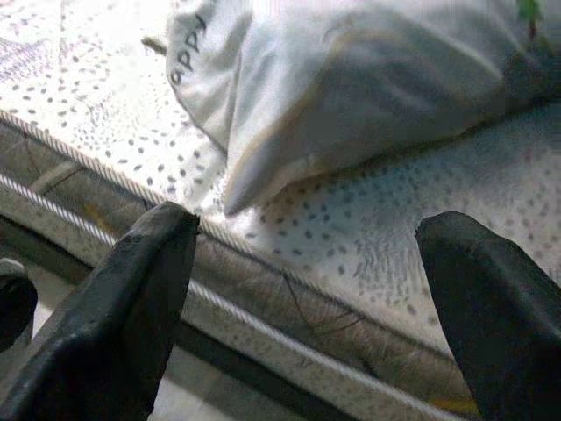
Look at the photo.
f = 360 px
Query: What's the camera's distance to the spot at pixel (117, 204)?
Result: About 33.5 cm.
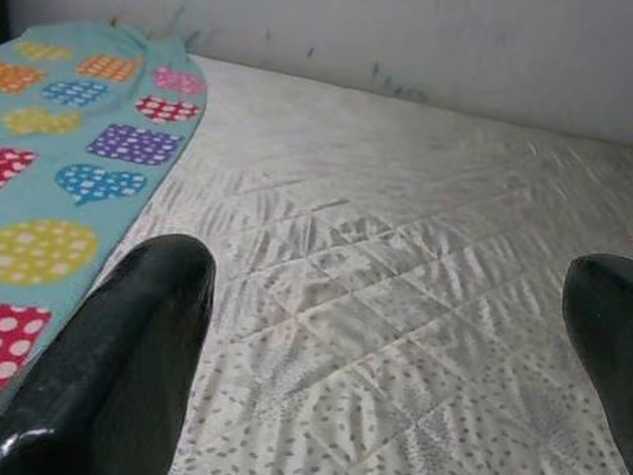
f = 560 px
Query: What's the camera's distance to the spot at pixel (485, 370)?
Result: About 64.3 cm.
